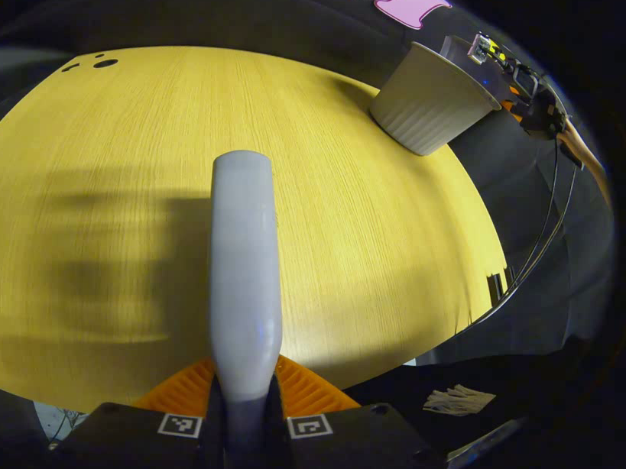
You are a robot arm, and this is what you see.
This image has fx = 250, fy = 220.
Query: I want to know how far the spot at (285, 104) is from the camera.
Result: about 25.6 cm
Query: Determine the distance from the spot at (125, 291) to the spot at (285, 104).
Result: about 27.5 cm
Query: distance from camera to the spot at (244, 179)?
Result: about 11.4 cm
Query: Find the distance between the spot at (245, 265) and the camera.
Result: about 9.9 cm
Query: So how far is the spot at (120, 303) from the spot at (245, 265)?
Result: about 9.2 cm
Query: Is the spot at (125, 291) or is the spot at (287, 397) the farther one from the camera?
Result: the spot at (125, 291)
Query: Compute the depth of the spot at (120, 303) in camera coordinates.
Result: about 10.8 cm
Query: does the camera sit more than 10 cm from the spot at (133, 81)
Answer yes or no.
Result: yes
